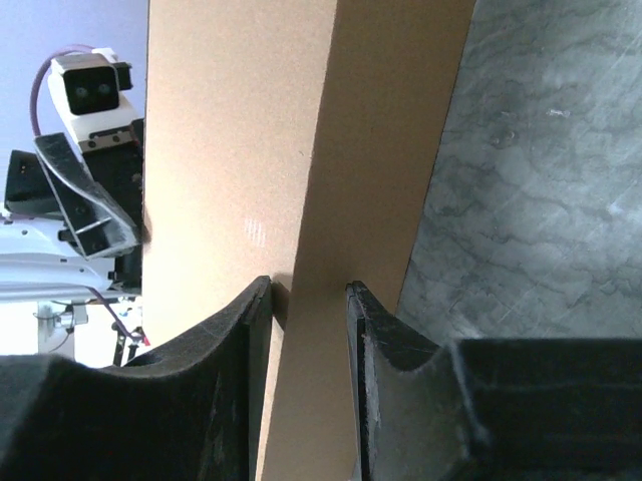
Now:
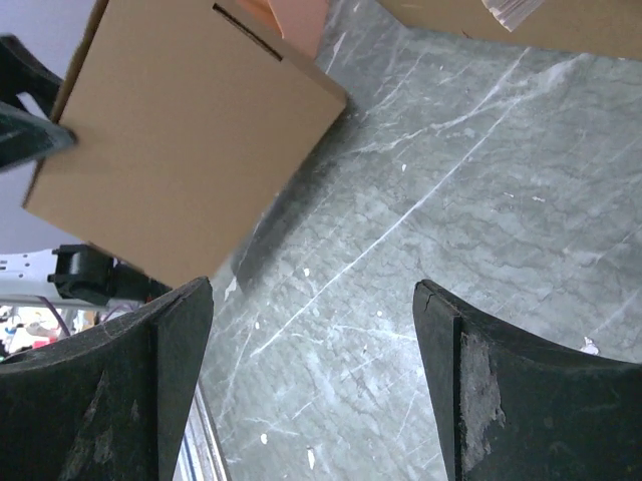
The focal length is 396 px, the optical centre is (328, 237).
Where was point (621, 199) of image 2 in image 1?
out of view
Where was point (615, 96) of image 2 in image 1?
out of view
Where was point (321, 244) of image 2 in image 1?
hidden
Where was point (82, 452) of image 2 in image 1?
on the gripper
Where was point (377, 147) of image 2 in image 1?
hidden
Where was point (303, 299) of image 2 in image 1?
hidden
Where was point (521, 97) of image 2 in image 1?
out of view
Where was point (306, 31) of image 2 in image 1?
out of view
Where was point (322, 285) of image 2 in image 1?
hidden
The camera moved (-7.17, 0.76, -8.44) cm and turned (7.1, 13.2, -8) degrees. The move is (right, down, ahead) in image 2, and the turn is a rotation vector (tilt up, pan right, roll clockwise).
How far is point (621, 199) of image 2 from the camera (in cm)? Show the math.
Match in image 1: out of view, so can't triangulate
Estimated depth ≈ 18.1 cm
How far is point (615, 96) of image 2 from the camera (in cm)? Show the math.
Match in image 1: out of view, so can't triangulate
Estimated depth ≈ 19.1 cm
